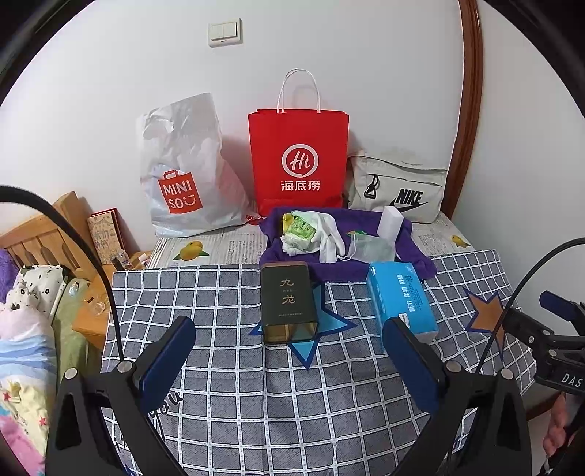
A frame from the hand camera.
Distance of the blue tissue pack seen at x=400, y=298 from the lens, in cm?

About 32.3 cm.

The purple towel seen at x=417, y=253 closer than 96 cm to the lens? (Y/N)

Y

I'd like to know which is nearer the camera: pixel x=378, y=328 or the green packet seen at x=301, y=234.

Pixel x=378, y=328 is closer.

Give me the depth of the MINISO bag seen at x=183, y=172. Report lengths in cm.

Approximately 39.8 cm.

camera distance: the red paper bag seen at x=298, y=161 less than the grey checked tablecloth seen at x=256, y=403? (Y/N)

N

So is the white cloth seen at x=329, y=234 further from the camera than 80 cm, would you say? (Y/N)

N

